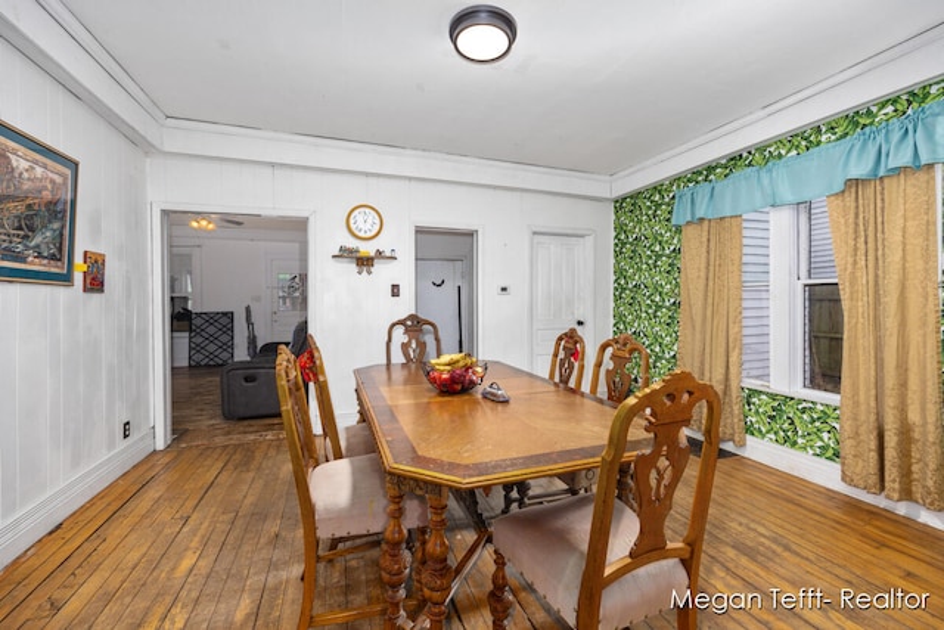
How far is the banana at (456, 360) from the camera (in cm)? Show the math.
Opposite edges: (429, 365), (476, 360)
True size ≈ 23.1 cm
Size in the image = √((476 − 429)² + (365 − 360)²) = 47 px
Focal length ≈ 430 px
Depth = focal length × true size / size in the image = 430 × 23.1 / 47 = 211.3 cm
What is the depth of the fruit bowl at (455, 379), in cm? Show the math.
Opposite edges: (425, 374), (484, 374)
True size ≈ 27.8 cm
Size in the image = 484 − 425 = 59 px
Depth = focal length × true size / size in the image = 430 × 27.8 / 59 = 202.6 cm
